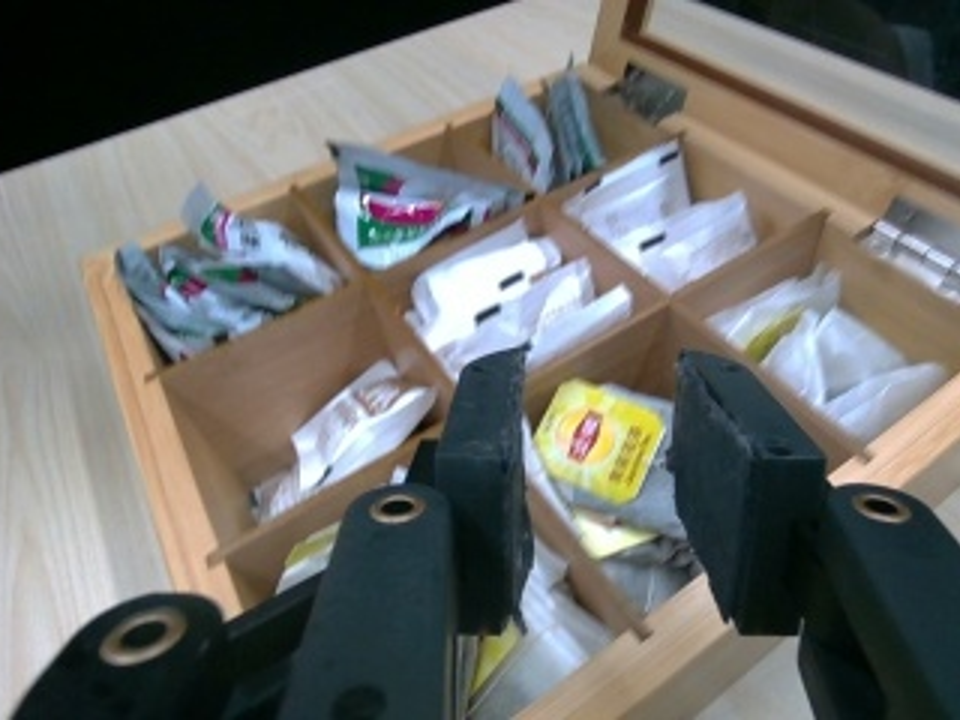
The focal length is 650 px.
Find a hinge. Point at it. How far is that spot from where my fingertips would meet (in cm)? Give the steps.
Where the fingertips would meet: pixel (593, 397), depth: about 11.2 cm
Hinge: pixel (928, 247), depth: about 20.4 cm
Ahead = object depth - fingertip depth = 20.4 - 11.2 = 9.2 cm
Right of the fingertips: about 11.3 cm
Down from the fingertips: about -4.2 cm
Straight-line distance = sqrt(ahead^2 + right^2 + down^2) = sqrt(9.2^2 + 11.3^2 + (-4.2)^2) = 15.2 cm
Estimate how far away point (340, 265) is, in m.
0.232
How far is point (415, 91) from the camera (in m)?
0.463
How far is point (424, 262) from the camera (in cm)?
22.1
